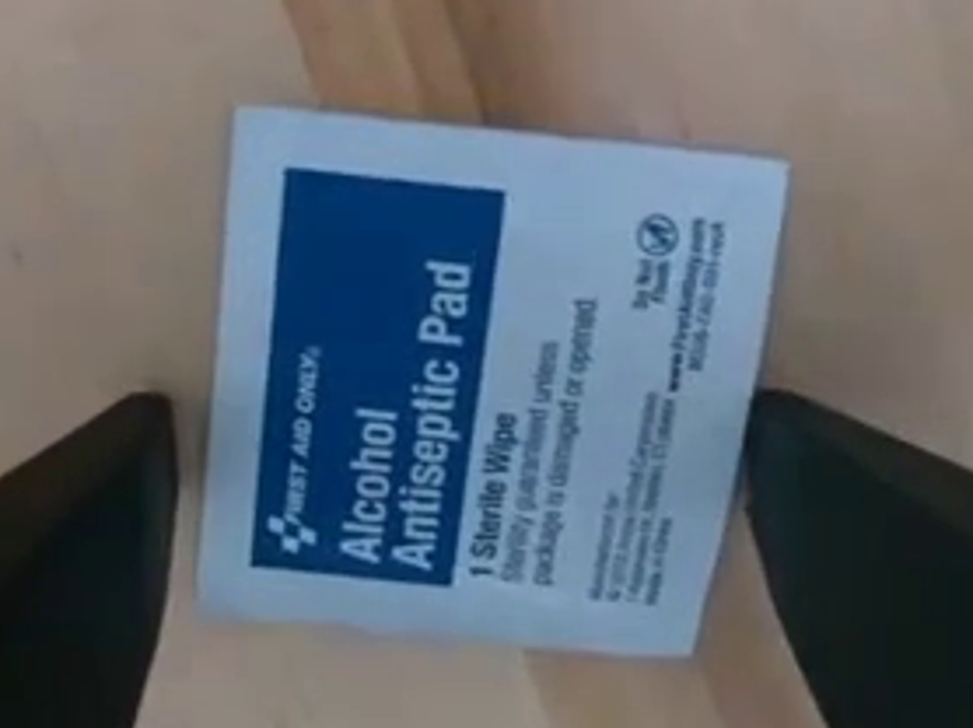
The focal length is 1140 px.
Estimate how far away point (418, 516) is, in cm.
10.7
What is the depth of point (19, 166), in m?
0.098
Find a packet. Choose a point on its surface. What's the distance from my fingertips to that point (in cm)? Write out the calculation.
Where the fingertips would meet: pixel (474, 453), depth ≈ 11.0 cm
Packet: pixel (239, 439), depth ≈ 10.5 cm
Forward = object depth − fingertip depth = 10.5 − 11.0 = -0.5 cm
Right of the fingertips ≈ -2.2 cm
Down from the fingertips ≈ -0.2 cm
Straight-line distance = √(forward² + right² + down²) = √((-0.5)² + (-2.2)² + (-0.2)²) = 2.3 cm
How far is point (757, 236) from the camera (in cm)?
10.1
